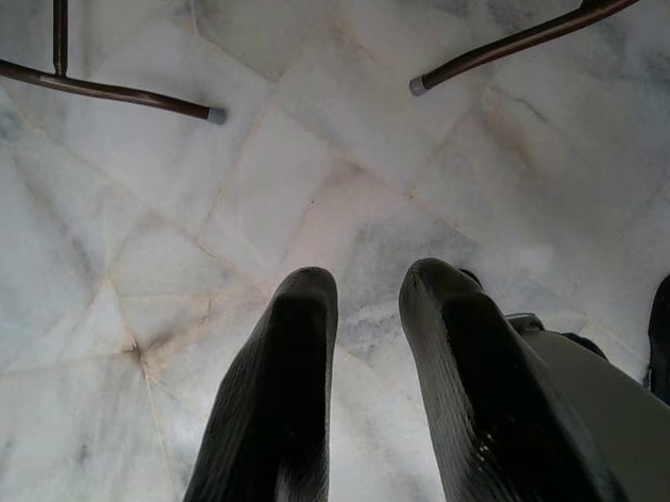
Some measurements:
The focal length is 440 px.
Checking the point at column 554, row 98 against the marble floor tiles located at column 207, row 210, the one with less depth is the point at column 554, row 98.
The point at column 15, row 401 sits 83 centimetres from the camera.
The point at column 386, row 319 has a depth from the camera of 68 centimetres.
